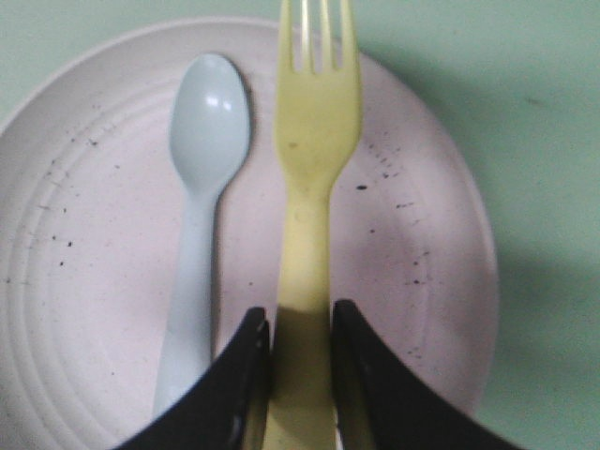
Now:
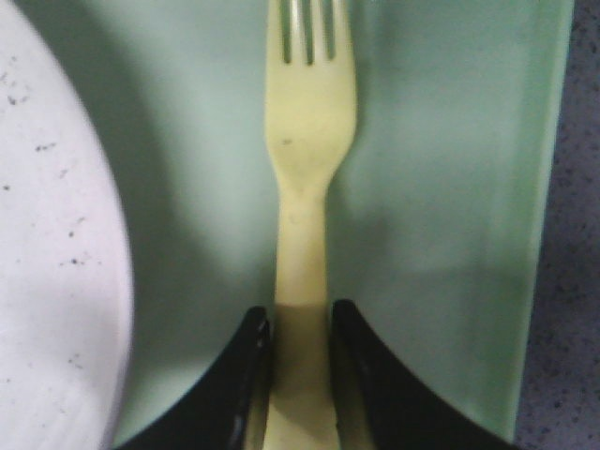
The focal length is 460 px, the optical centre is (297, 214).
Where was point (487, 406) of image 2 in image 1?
out of view
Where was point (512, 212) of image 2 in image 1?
out of view
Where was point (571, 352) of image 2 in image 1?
out of view
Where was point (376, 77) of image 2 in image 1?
out of view
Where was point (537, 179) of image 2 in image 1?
out of view
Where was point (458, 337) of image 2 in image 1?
out of view
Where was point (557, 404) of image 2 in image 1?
out of view
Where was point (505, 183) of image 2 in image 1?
out of view
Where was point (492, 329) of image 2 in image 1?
out of view
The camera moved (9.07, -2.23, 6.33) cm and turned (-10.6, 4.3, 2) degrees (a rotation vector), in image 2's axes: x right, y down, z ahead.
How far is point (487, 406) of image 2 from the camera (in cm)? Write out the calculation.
Match in image 1: out of view, so can't triangulate
Estimated depth ≈ 13.7 cm
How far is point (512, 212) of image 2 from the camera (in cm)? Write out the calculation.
Match in image 1: out of view, so can't triangulate
Estimated depth ≈ 13.2 cm
